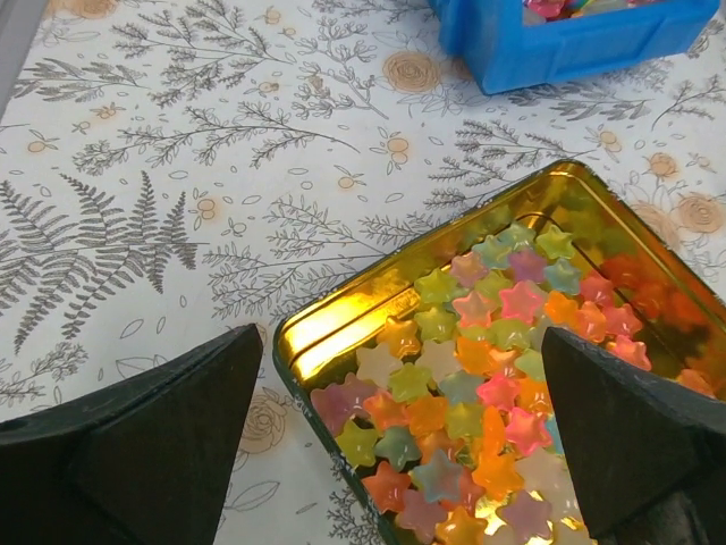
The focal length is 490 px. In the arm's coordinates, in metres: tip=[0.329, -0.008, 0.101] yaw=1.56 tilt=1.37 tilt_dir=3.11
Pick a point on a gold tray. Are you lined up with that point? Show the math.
Gold tray: pixel (563, 198)
Where the gripper would land if it went straight down: (384, 402)
Gap right in the image ≈ 0.089 m
Gap up in the image ≈ 0.100 m
Image right, in the arm's axes = (cos(yaw), sin(yaw)) = (cos(1.56), sin(1.56)) = (0.011, 1.000)
Image up, in the arm's axes = (-sin(yaw), cos(yaw)) = (-1.000, 0.011)
Move = gap right × image right + gap up × image up = 0.089 × (0.011, 1.000) + 0.100 × (-1.000, 0.011) = (-0.099, 0.090) m
Goal = tip + move = (0.329, -0.008) + (-0.099, 0.090) = (0.230, 0.082) m
Length of the move = √((-0.099)² + 0.090²) = 0.134 m
Lined up (within 0.02 m)? 0.134 ≥ 0.02, so no
